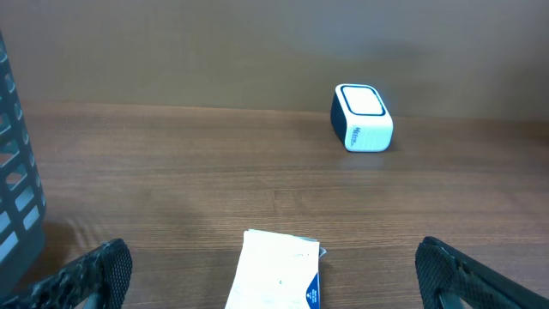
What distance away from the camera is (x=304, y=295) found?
0.239 m

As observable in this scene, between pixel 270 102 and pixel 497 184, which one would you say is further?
pixel 270 102

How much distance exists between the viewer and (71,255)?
276 millimetres

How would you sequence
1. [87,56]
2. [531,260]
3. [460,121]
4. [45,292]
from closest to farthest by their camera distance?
[45,292]
[531,260]
[87,56]
[460,121]

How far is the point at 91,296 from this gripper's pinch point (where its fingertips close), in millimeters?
53

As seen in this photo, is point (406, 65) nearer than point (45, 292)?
No

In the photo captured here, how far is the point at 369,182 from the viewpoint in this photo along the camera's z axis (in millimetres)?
430

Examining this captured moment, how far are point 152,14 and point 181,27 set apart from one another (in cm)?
5.3

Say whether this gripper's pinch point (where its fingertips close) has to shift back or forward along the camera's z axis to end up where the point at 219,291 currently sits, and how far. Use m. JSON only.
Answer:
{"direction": "forward", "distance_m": 0.164}

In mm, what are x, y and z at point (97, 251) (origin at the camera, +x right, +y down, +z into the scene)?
(-51, 28, 79)

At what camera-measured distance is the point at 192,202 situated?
0.357 m

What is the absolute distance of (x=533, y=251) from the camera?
1.116 ft

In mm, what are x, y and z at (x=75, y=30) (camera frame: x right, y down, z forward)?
(-364, -228, 503)

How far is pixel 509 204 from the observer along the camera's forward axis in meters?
0.415

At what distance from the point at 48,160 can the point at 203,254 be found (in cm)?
29.6

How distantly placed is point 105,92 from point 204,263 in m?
0.466

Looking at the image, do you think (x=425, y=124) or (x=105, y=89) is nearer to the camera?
(x=105, y=89)

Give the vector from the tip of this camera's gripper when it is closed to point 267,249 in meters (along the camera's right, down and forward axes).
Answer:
(-0.007, 0.057, 0.174)

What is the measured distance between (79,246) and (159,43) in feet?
1.292

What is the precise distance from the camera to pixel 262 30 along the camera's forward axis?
0.537 metres

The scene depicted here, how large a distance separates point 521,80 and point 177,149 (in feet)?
2.596

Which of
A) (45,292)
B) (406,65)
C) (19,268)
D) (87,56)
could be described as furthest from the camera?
(406,65)

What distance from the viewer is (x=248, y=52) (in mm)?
556

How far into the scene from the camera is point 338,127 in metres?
0.531

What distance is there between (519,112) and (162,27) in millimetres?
870

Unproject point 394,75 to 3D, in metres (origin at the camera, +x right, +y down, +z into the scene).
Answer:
(0.265, -0.176, 0.618)

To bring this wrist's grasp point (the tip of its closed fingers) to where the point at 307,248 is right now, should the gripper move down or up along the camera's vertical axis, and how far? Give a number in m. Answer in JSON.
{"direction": "down", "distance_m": 0.059}
